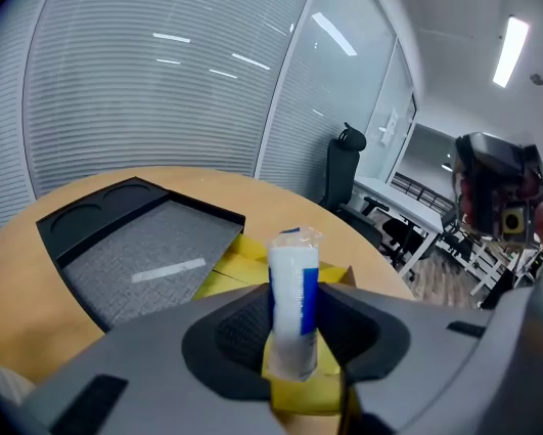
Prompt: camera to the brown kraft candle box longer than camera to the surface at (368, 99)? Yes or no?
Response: Not found

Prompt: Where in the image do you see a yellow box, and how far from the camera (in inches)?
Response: (232, 261), 9.7 inches

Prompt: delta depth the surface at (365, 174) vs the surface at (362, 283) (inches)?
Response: 57.4 inches

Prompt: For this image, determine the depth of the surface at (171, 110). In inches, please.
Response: 18.5 inches

